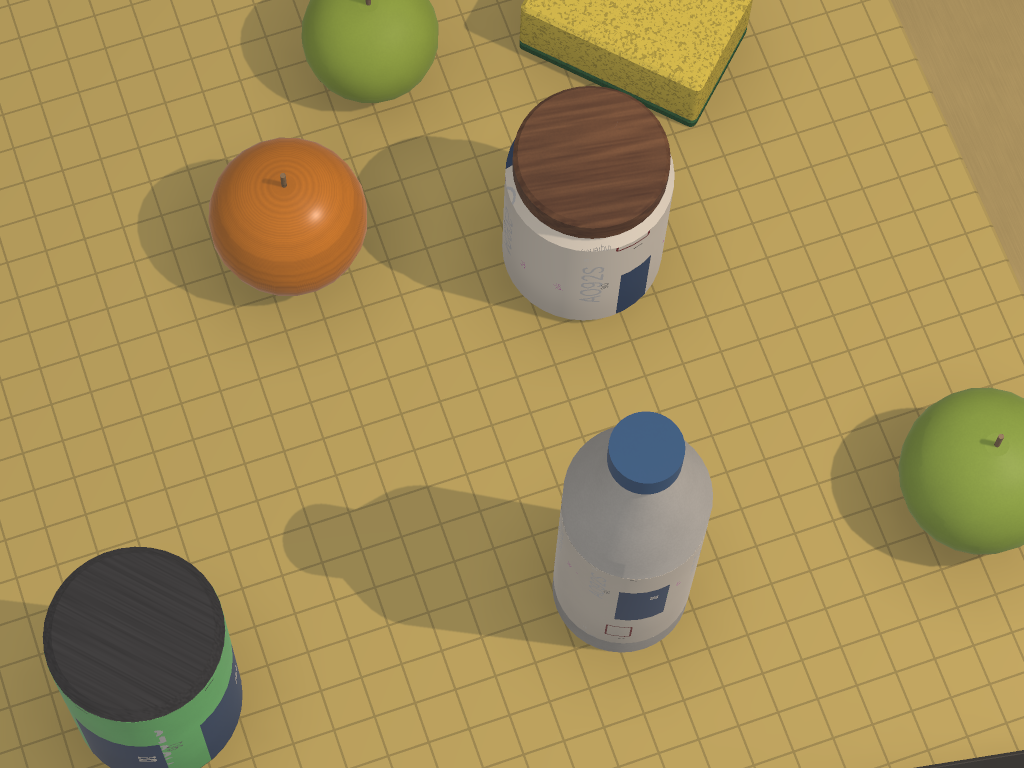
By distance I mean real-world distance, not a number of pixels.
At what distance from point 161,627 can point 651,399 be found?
0.28 m

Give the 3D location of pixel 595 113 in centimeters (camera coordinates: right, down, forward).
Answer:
(3.7, -11.9, 122.3)

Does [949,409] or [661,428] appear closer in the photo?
[661,428]

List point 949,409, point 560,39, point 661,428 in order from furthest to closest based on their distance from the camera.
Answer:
point 560,39 > point 949,409 > point 661,428

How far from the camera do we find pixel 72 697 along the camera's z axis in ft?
3.67

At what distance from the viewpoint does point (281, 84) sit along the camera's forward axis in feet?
4.40

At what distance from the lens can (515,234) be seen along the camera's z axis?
1.25 m

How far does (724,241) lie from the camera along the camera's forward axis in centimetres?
131.6

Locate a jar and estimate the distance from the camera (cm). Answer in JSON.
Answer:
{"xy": [586, 202], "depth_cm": 120.8}

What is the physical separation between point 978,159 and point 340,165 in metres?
1.01

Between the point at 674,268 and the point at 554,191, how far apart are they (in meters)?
0.12

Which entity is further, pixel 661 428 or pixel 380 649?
pixel 380 649

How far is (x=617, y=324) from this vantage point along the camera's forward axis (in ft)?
4.26

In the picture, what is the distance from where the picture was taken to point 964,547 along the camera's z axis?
48.35 inches

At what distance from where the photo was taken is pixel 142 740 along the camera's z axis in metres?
1.15

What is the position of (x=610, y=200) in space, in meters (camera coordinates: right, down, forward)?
(0.043, -0.080, 1.208)

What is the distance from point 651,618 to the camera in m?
1.20

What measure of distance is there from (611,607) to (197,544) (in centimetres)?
20.1
